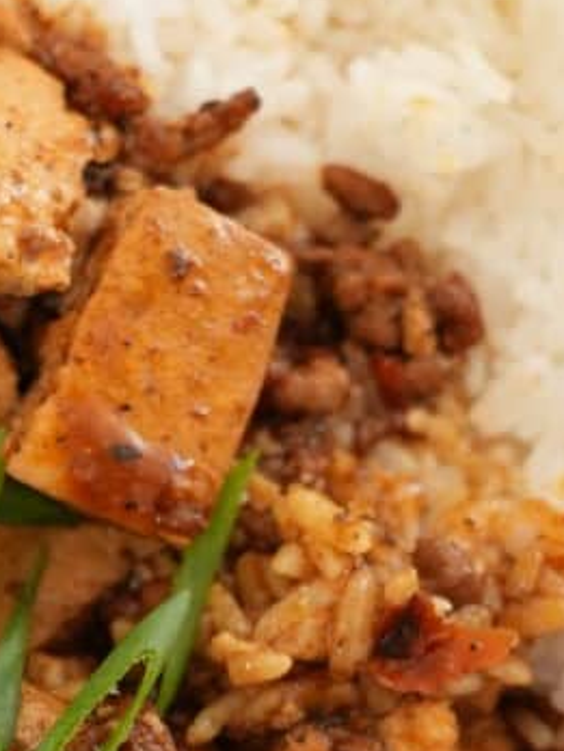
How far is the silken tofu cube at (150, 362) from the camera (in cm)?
19.1
